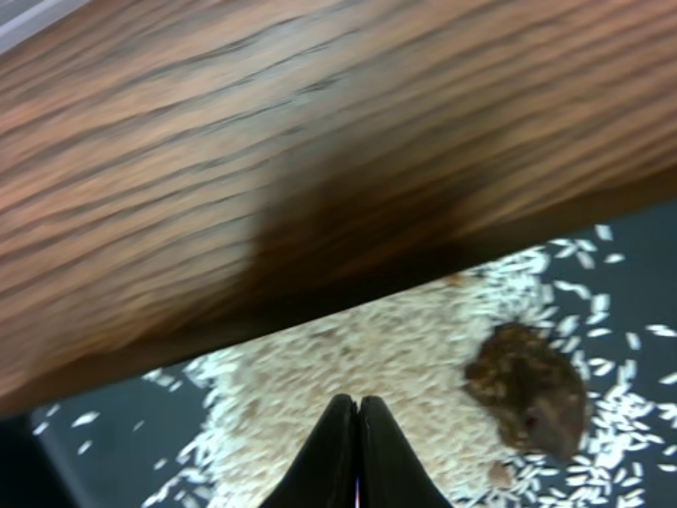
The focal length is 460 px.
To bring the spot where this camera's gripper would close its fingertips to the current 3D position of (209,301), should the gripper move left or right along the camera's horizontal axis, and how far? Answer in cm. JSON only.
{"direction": "left", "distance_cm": 4.3}

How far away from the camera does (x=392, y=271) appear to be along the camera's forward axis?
13.7 centimetres

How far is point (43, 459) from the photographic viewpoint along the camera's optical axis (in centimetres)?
14.3

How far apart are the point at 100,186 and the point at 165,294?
0.036 metres

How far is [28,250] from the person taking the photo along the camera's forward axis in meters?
0.137

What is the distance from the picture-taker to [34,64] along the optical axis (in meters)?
0.124

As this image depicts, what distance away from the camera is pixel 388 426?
0.077 meters

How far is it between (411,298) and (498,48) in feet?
0.243

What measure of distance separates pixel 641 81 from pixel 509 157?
43 millimetres

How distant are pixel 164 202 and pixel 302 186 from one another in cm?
4.0

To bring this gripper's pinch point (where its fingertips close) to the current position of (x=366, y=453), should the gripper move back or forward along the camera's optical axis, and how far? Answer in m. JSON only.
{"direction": "back", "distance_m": 0.025}

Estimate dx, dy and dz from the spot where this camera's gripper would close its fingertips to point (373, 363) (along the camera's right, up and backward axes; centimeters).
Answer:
(0.7, 0.2, -4.1)

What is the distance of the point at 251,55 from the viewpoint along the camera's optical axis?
0.413ft

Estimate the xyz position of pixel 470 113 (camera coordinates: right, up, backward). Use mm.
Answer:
(38, 40, -129)

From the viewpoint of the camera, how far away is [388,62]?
126mm

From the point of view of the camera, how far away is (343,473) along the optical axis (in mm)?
64

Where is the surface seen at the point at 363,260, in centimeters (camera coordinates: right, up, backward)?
(0.8, -0.2, -13.7)

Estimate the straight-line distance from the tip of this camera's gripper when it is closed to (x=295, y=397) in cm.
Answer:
5.1

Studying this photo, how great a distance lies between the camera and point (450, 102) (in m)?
0.128

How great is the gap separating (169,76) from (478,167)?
91 mm

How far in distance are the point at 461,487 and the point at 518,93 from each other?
0.121 metres

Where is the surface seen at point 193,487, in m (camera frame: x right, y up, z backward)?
(-0.047, -0.076, -0.150)
